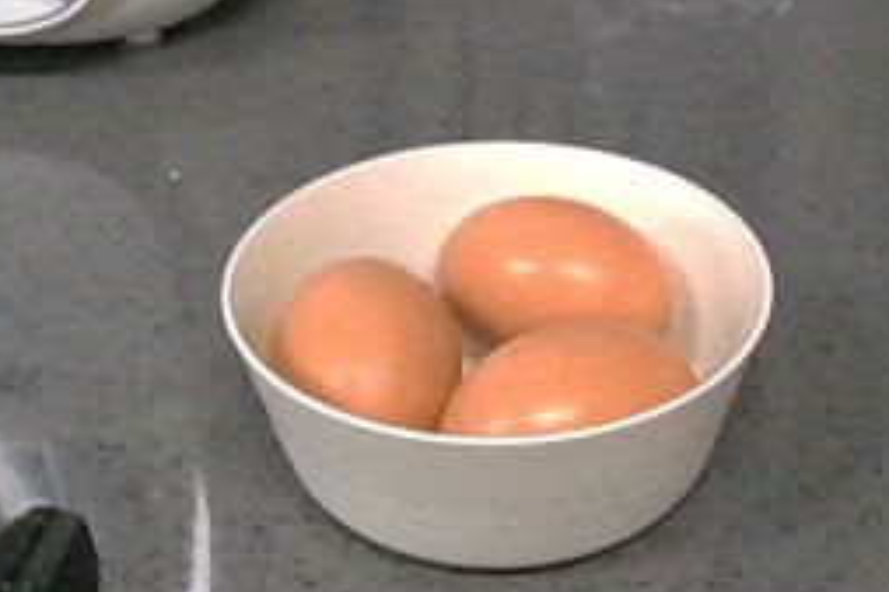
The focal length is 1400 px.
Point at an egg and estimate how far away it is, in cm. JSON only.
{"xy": [365, 341], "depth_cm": 29.1}
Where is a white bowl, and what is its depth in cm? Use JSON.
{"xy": [453, 499], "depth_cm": 26.9}
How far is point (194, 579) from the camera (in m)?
0.29
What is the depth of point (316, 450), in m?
0.28
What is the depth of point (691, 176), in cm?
44.3
